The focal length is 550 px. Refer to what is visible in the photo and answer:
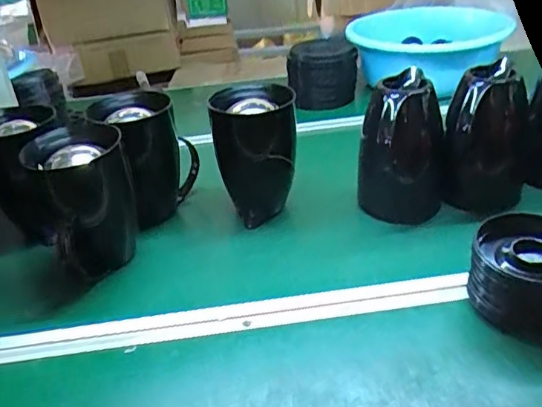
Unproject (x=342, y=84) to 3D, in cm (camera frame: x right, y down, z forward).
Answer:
(17.2, -28.7, 131.8)

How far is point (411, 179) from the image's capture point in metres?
0.83

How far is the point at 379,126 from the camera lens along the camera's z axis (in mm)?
760

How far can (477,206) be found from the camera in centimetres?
87.8

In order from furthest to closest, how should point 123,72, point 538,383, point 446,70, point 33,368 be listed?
point 123,72, point 446,70, point 33,368, point 538,383

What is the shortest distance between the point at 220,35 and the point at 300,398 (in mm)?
2301

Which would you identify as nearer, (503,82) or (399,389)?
(399,389)

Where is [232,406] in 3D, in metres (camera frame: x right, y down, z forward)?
(-0.039, 0.210, 0.566)

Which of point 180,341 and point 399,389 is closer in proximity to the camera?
point 399,389

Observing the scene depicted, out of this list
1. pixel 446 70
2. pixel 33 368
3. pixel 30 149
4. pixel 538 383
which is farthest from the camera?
pixel 446 70

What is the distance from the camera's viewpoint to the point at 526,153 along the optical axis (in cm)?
86.5

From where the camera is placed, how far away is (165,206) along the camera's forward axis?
107.9 centimetres

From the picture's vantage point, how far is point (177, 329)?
26.24 inches

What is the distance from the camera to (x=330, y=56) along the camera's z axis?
128.1cm

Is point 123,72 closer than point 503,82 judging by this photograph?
No

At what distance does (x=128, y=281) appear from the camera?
78.9 centimetres

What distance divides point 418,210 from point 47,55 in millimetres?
1199

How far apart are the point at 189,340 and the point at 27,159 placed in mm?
338

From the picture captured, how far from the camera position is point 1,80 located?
37.81 inches

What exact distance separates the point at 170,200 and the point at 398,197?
0.45m

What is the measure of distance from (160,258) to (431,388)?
1.393 ft

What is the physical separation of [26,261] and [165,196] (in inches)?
11.75

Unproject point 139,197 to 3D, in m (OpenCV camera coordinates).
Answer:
(-0.250, -0.011, 1.037)
